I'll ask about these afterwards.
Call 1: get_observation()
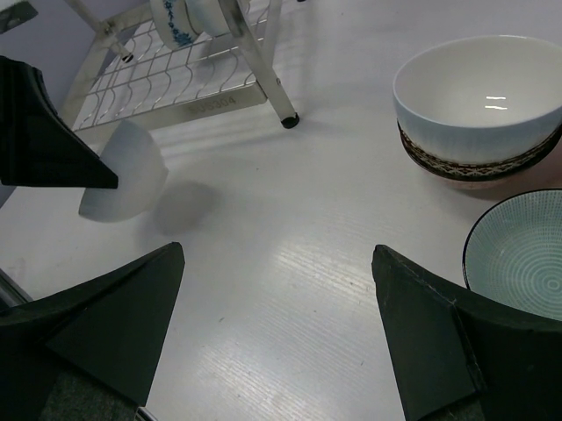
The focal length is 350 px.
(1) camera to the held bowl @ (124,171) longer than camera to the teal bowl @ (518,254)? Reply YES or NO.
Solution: YES
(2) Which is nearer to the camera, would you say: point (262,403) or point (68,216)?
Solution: point (262,403)
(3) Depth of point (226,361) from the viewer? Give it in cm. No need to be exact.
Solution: ~33cm
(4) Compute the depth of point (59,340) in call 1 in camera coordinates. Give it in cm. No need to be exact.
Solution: ~7cm
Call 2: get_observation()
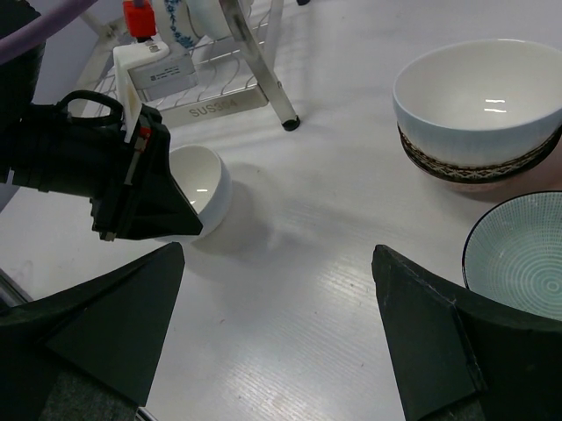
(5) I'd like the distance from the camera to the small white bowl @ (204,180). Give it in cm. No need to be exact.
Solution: ~44cm
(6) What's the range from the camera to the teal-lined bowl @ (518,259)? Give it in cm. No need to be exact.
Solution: ~25cm
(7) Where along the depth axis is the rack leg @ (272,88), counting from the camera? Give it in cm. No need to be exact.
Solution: ~39cm
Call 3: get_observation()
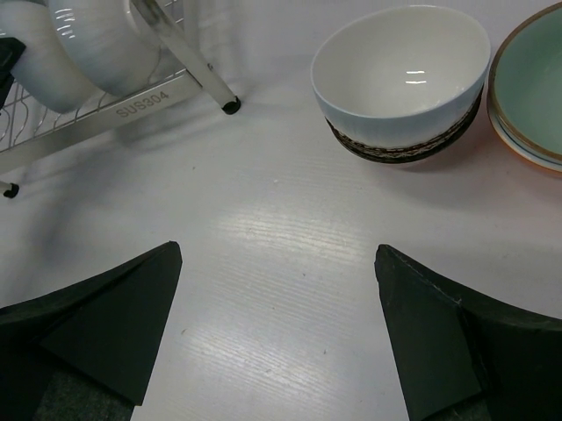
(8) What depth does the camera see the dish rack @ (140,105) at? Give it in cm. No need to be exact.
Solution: ~37cm
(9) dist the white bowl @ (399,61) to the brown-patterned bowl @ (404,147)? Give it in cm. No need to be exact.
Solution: ~8cm
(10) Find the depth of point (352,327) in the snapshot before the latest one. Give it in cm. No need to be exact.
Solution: ~30cm
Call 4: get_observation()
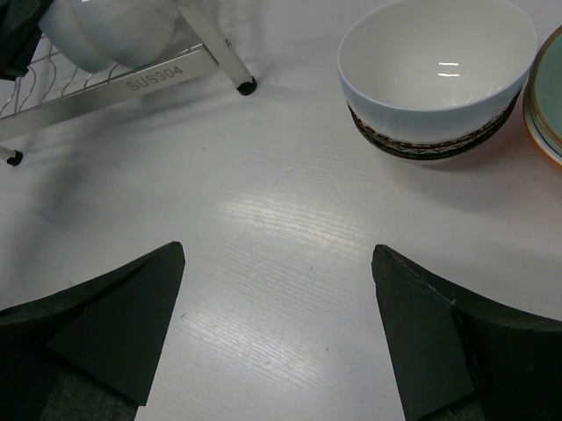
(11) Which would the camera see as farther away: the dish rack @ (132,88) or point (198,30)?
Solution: the dish rack @ (132,88)
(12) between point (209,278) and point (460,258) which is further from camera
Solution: point (209,278)
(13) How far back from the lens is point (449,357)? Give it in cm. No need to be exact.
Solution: ~8cm
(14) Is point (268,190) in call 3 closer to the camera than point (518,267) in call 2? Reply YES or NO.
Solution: NO
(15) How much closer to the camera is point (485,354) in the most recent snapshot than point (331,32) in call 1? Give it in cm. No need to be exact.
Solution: 42cm
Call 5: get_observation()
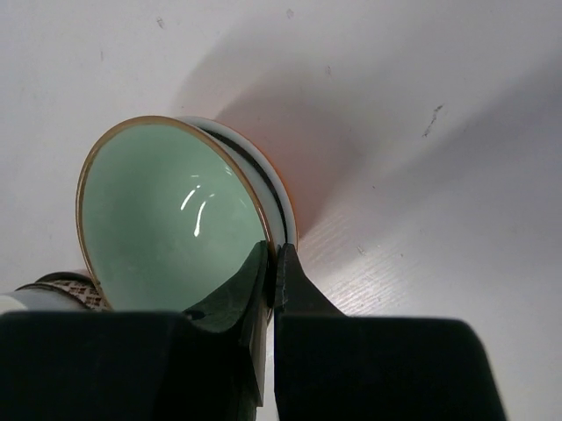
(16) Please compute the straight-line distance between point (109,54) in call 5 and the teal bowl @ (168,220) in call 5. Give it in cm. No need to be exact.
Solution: ~13cm
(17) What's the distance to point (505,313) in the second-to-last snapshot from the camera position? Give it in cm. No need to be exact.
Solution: ~8cm
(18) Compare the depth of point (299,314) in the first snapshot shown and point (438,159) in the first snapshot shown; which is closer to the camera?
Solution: point (438,159) in the first snapshot shown
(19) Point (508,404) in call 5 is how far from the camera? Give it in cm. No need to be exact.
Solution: ~20cm
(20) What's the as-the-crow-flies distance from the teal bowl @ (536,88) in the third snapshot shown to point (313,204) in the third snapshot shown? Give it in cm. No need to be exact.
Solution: ~21cm
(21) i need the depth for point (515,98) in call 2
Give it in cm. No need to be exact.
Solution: ~25cm
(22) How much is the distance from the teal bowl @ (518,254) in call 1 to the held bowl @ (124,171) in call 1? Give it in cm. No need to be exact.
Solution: ~35cm
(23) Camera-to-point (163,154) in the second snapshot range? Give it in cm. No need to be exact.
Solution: ~27cm
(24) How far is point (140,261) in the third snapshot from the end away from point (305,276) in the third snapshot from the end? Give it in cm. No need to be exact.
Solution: ~22cm
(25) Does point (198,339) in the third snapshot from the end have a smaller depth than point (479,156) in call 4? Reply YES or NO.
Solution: NO
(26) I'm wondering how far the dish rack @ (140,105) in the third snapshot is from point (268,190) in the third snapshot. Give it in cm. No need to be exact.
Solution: ~17cm
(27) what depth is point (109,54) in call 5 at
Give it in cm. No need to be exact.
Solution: ~24cm
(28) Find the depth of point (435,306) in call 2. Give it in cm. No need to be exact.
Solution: ~8cm
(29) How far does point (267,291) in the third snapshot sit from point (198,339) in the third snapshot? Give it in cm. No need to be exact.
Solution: ~8cm
